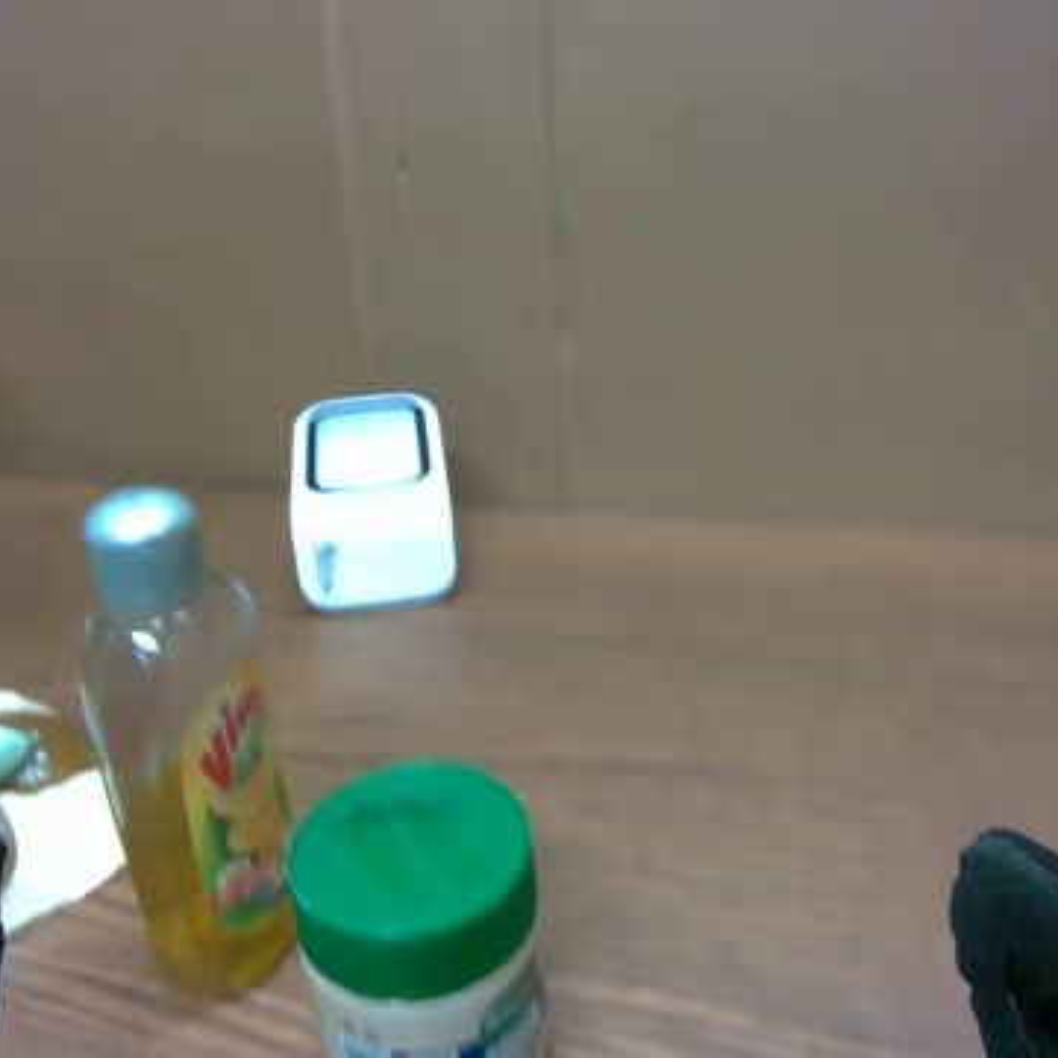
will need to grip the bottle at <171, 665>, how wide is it roughly 1.9 inches
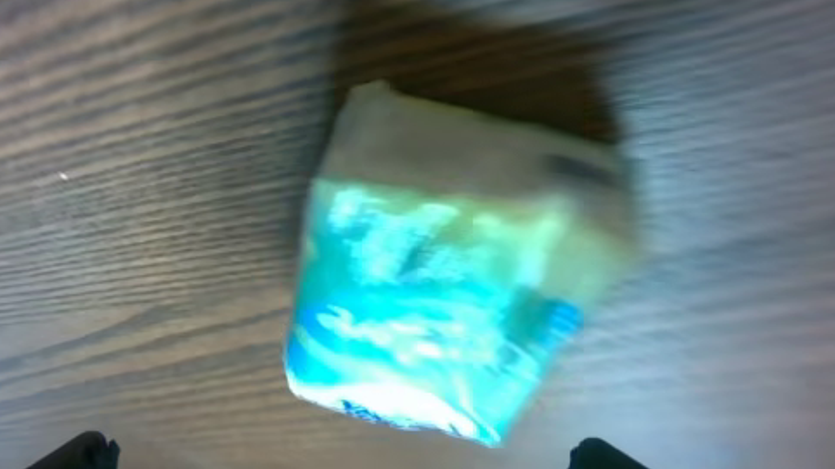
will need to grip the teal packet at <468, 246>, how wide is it roughly 1.8 inches
